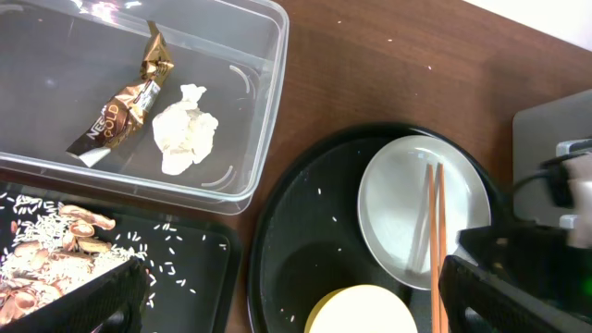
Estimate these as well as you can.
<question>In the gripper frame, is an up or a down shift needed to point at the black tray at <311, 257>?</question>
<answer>down</answer>
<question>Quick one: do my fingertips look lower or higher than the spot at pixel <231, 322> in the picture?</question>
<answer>Higher</answer>
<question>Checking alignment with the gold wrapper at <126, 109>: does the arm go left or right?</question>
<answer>left</answer>
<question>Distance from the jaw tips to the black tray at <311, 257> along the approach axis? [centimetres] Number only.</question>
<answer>19</answer>
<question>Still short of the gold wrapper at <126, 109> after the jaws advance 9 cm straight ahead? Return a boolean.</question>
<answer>True</answer>
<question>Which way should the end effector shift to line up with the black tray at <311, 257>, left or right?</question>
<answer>right</answer>
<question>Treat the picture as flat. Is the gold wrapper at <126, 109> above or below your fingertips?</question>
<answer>Above</answer>
